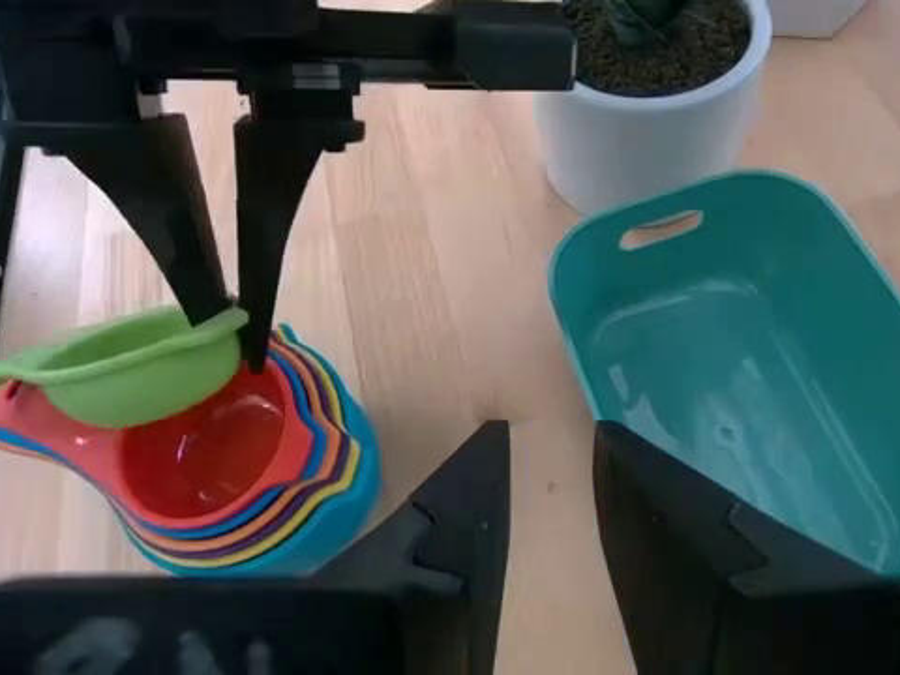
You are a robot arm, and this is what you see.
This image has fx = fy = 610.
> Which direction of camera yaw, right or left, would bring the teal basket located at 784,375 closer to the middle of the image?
right
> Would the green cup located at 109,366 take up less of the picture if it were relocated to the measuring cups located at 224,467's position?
yes
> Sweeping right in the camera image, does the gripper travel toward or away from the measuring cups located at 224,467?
away from
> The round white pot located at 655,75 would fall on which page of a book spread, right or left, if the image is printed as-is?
right
